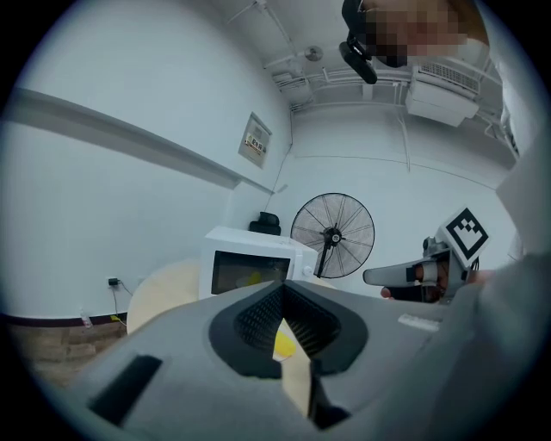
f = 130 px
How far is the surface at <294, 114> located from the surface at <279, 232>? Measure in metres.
Straight line: 2.15 m.

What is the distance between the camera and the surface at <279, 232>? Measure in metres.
The surface at <279, 232> sits about 1.90 m away.

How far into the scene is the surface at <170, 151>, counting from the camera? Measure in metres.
The surface at <170, 151> sits about 0.81 m away.

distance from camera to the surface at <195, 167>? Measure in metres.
It's 1.05 m away.

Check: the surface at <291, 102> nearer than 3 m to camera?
Yes.

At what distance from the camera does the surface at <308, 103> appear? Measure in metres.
Around 1.76 m.

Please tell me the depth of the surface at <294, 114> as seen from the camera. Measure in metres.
2.03 m.

